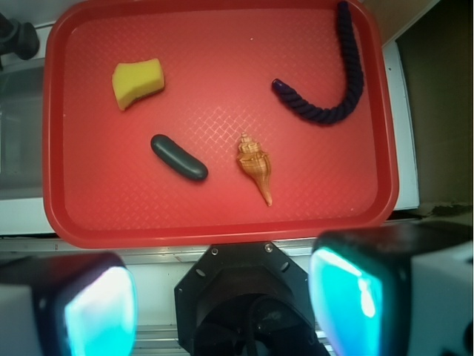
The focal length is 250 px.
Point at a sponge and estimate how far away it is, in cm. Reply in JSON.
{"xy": [136, 81], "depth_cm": 26.2}
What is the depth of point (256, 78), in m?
0.284
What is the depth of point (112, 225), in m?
0.272
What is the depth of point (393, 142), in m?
0.272
